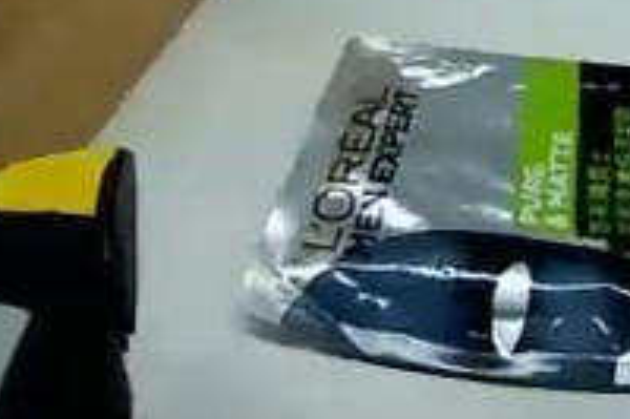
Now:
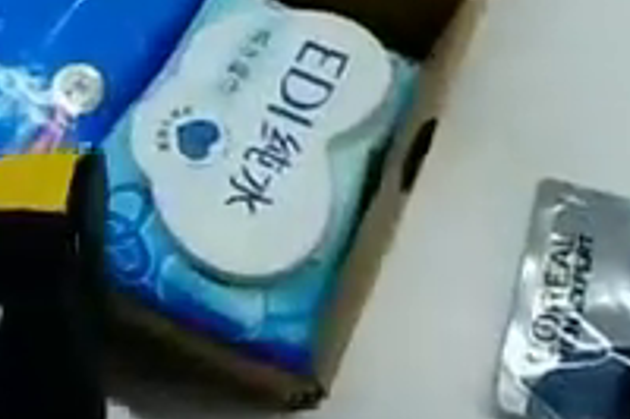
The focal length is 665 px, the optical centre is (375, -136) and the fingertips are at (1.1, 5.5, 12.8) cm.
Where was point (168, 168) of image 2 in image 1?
out of view
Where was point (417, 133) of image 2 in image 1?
out of view
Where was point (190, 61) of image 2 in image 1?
out of view
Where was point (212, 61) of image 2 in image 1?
out of view
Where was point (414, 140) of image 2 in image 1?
out of view
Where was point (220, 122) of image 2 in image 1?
out of view
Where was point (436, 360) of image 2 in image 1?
[197, 269]
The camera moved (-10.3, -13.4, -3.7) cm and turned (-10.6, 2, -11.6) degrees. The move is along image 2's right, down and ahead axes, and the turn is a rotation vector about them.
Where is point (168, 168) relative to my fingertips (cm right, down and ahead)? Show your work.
Same point in image 1: out of view, so can't triangulate
Estimated depth ≈ 19.3 cm
Right of the camera ≈ -6.8 cm
Down from the camera ≈ 9.9 cm
From the fingertips = (right, down, depth) − fingertips = (-6.8, 9.9, 19.3) − (1.1, 5.5, 12.8) = (-7.9, 4.4, 6.5) cm
Would the fingertips close on that exact spot? no
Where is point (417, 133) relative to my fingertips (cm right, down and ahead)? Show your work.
Same point in image 1: out of view, so can't triangulate
Estimated depth ≈ 19.9 cm
Right of the camera ≈ 1.3 cm
Down from the camera ≈ 8.6 cm
From the fingertips = (right, down, depth) − fingertips = (1.3, 8.6, 19.9) − (1.1, 5.5, 12.8) = (0.2, 3.1, 7.1) cm
Would the fingertips close on that exact spot? no
